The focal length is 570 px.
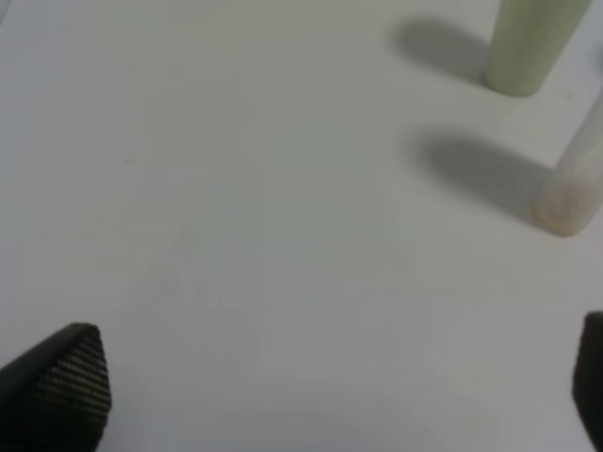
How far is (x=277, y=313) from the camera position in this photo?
0.34 meters

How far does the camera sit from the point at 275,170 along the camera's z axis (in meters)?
0.41

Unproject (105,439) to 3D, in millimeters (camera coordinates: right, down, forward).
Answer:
(-97, 108, 288)

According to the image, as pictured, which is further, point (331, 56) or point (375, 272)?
point (331, 56)

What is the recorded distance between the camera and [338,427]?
0.29 metres

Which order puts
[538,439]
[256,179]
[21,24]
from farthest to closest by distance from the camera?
1. [21,24]
2. [256,179]
3. [538,439]

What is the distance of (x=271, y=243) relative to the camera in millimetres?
369

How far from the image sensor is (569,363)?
0.32 m

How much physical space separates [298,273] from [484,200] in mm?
144

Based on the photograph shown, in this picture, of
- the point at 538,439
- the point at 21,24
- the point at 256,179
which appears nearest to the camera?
the point at 538,439

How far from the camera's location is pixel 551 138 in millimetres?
441

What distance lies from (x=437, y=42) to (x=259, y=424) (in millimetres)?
379

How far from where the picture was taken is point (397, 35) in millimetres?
528

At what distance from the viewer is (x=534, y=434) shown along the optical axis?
294 mm

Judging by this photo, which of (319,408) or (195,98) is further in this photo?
(195,98)

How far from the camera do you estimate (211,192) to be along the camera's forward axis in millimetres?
396

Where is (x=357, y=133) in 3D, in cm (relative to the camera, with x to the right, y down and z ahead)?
(4.4, -6.9, 44.0)

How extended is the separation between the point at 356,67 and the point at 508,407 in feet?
1.01

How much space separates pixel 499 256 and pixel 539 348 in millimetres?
65

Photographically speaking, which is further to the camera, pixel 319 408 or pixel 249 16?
pixel 249 16

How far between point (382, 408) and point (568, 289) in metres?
0.14

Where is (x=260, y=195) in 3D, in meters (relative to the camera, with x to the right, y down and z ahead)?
(-0.028, -0.019, 0.396)

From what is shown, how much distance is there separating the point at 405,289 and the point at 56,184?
0.25m
